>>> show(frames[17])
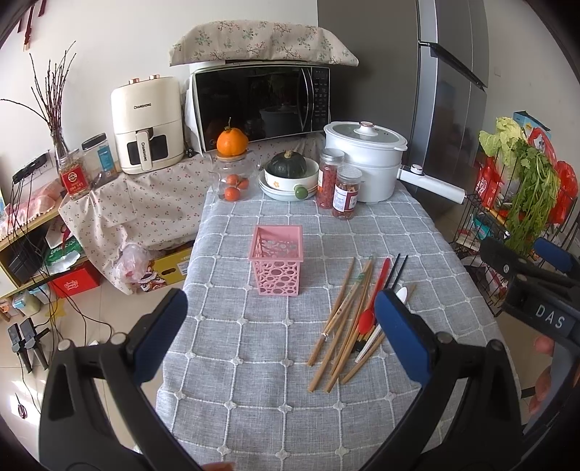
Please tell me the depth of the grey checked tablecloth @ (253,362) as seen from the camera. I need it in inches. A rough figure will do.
11
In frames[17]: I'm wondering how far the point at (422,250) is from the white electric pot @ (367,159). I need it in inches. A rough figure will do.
10
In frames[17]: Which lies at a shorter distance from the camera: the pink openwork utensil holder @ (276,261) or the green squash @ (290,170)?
pink openwork utensil holder
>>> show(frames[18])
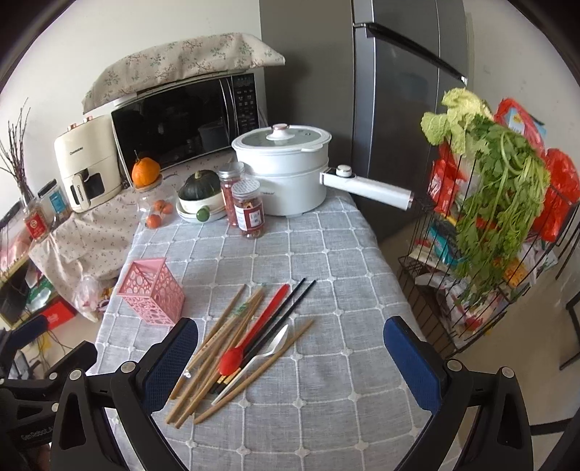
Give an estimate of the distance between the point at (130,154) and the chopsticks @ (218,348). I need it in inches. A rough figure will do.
23
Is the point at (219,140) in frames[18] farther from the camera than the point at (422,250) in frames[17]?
Yes
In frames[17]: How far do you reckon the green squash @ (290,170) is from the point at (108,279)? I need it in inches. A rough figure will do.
30
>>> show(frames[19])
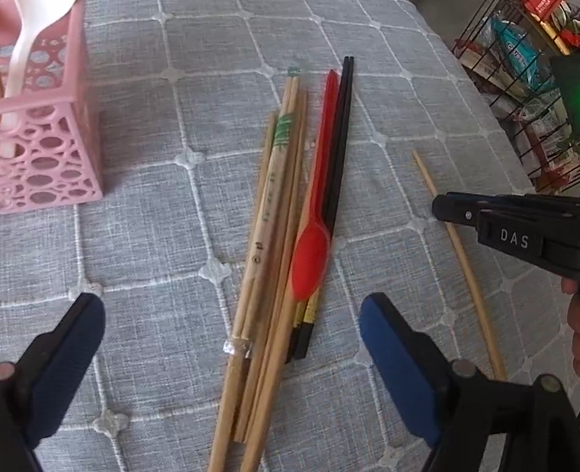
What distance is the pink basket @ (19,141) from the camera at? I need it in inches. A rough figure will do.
4
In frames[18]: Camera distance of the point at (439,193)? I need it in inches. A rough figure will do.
14
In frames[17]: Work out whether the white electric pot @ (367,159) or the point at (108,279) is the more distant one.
point at (108,279)
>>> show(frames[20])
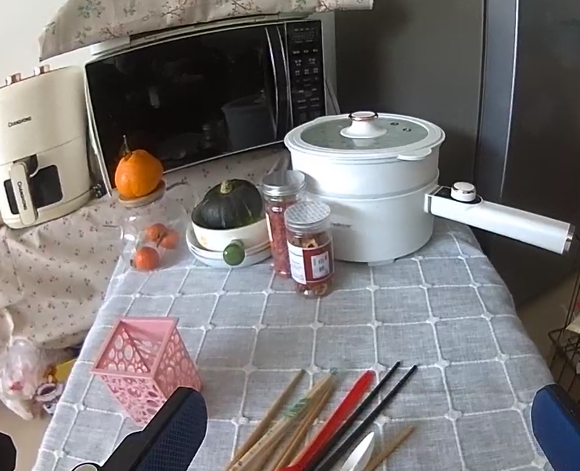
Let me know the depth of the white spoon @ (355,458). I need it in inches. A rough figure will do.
12
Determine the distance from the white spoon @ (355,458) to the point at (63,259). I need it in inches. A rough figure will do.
27
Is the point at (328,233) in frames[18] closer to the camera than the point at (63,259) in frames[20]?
Yes
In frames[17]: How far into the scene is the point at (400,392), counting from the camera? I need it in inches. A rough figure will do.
8
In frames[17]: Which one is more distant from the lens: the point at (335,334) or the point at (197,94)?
point at (197,94)
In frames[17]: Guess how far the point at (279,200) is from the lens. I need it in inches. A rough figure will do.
23
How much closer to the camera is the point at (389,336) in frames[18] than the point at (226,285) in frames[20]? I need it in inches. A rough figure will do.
19
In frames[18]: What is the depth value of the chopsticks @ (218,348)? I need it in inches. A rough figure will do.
12
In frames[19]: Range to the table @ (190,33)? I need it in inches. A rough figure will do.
9
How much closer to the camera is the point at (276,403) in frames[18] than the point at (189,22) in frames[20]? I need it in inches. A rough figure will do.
14
